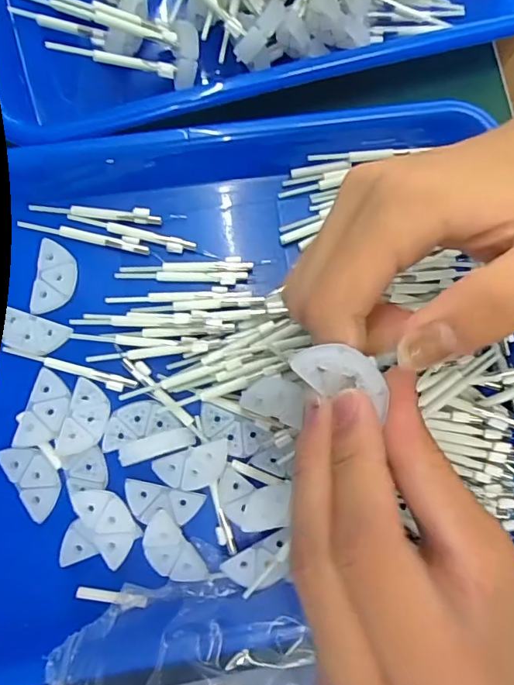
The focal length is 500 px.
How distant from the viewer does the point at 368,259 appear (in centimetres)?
16.3

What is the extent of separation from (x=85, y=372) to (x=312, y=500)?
155mm

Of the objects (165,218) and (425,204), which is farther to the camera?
(165,218)

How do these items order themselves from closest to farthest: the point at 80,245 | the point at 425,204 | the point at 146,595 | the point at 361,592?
1. the point at 361,592
2. the point at 425,204
3. the point at 146,595
4. the point at 80,245

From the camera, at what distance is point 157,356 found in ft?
0.846

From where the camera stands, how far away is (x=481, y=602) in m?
0.144

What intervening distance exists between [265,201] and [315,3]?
3.86 inches

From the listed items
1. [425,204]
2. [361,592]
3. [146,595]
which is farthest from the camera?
[146,595]

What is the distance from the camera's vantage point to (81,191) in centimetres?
27.0

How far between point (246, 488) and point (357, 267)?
13.5 centimetres

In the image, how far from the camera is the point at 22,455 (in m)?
0.245

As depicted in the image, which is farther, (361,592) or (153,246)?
(153,246)

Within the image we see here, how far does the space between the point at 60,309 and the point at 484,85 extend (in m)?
0.281

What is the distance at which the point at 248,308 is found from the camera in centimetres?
26.0

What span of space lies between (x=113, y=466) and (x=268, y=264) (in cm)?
13.2

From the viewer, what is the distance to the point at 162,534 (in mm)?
235

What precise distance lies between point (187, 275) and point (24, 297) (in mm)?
84

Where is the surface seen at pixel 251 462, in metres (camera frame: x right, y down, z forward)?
(-0.003, 0.061, 0.253)

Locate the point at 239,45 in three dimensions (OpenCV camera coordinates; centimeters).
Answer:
(-0.9, -15.4, 26.1)

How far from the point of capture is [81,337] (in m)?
0.258

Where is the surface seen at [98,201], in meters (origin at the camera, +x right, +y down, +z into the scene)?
(-0.085, -0.076, 0.271)

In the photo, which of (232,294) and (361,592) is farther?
(232,294)

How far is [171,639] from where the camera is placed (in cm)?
21.9
